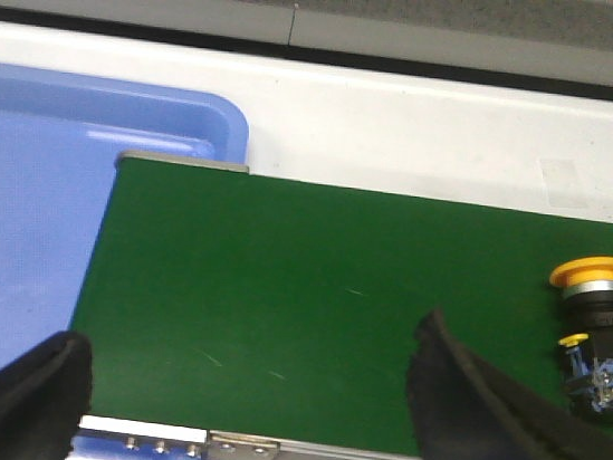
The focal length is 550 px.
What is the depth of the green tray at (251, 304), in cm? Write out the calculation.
Real size: about 24.8 cm
Edge pixels: (86, 279), (554, 349)
Size in the image = sqrt((554 - 86)^2 + (349 - 279)^2) = 473 px
Depth = focal length * real size / size in the image = 550 * 24.8 / 473 = 28.8 cm
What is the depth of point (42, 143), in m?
0.399
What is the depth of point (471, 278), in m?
0.307
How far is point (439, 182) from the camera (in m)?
0.418
